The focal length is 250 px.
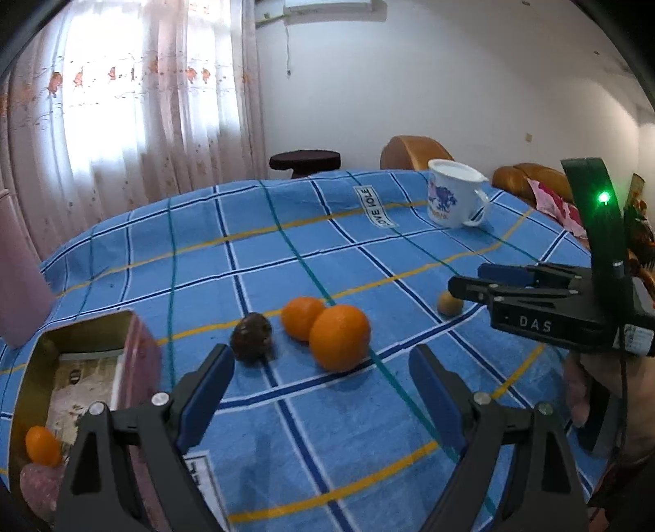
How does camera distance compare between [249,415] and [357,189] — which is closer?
[249,415]

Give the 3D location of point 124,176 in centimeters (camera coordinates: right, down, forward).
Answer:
(-91.5, -48.5, 82.5)

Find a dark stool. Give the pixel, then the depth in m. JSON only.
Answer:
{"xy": [305, 161], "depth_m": 1.815}

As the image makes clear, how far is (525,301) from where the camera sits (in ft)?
0.348

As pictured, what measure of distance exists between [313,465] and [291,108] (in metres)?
2.595

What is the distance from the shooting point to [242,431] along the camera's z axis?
134 millimetres

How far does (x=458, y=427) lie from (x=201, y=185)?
1.739 metres

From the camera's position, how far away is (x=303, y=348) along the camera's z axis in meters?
0.190

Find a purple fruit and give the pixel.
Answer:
(39,487)

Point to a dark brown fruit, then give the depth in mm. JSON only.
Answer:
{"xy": [251, 337], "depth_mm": 163}

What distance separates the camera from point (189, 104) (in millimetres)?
1107

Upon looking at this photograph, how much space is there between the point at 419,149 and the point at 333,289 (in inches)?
51.39

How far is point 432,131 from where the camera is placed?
194.2cm

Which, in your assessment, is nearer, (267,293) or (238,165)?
(267,293)

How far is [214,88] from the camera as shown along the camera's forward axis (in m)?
1.316

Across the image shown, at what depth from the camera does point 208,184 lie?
149.8 centimetres

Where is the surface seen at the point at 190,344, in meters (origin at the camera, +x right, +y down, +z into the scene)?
(-0.112, 0.056, 0.190)

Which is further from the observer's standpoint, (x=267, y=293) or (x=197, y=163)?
(x=197, y=163)

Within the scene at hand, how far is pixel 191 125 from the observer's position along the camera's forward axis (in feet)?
3.937

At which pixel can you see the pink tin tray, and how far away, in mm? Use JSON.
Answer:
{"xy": [137, 356], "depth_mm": 136}

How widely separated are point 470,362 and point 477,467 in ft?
0.500
